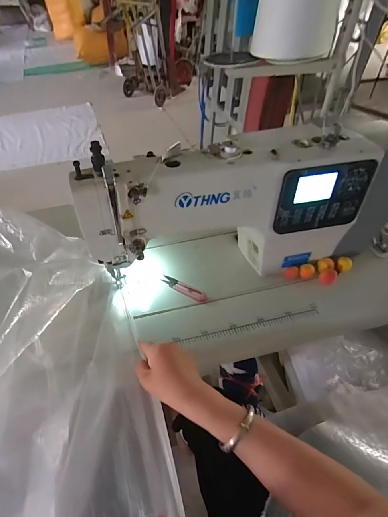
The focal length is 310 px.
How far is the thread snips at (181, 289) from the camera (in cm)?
59.3
